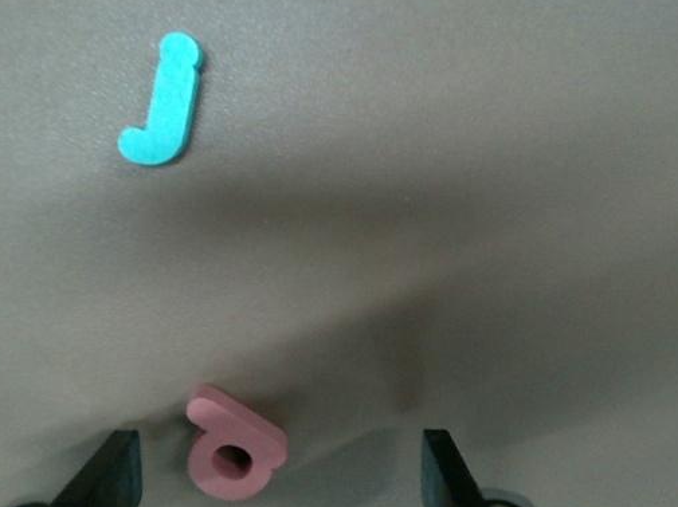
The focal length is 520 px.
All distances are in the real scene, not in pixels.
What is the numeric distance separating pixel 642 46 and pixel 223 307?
5.35 inches

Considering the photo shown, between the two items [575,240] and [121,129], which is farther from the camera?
[575,240]

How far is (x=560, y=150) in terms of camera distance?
148 mm

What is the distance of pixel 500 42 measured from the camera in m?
0.139

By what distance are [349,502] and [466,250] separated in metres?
0.087

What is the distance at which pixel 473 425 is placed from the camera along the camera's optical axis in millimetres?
163

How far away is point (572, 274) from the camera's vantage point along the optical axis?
0.513 ft

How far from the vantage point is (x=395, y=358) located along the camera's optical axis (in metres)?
0.155

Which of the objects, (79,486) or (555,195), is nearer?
(79,486)

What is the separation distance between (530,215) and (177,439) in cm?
12.2

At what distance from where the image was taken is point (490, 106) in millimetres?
143

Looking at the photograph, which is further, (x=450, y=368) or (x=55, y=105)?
(x=450, y=368)

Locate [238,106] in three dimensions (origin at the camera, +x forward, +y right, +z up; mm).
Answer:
(134, -26, 38)

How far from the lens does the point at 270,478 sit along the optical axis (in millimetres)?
158

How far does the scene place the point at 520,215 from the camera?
0.150 meters

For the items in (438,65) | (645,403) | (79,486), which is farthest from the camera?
(645,403)

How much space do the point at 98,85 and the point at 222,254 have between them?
5.3cm

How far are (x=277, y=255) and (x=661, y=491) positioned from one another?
0.495 feet

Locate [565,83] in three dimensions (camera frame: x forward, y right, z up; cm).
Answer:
(14.4, 6.2, 4.6)

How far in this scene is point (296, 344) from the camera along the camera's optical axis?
150mm

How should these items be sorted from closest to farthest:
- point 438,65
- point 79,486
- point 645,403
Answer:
1. point 79,486
2. point 438,65
3. point 645,403

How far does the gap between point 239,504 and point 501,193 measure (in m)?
0.122

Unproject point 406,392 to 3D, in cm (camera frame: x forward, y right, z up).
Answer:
(15.8, 2.0, -4.2)
